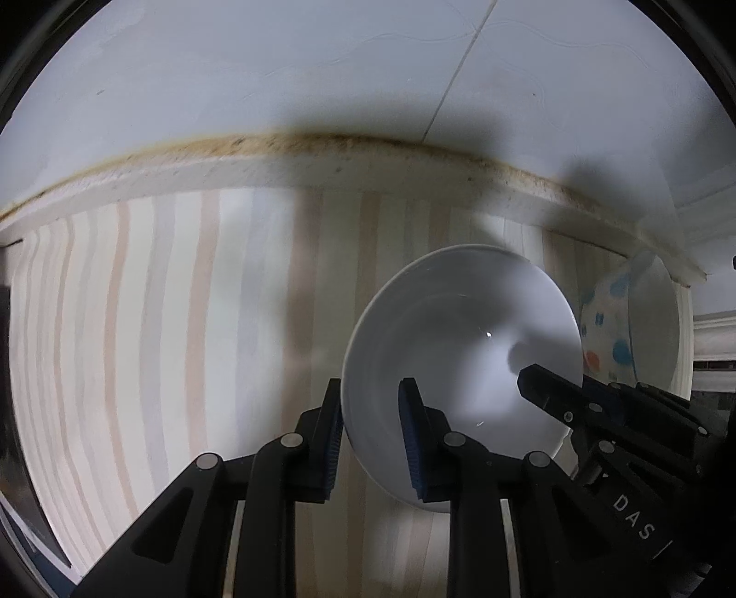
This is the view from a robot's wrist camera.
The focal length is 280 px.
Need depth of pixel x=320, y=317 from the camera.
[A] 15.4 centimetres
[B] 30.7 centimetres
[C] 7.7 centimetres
A

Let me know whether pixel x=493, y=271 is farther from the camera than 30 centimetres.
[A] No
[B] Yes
A

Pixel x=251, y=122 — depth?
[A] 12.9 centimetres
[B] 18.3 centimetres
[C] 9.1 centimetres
A

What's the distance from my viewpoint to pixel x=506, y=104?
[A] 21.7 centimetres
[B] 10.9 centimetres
B

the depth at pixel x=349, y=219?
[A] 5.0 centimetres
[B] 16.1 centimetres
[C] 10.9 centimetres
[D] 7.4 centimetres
B

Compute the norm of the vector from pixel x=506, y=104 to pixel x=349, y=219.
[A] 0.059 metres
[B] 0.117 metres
B

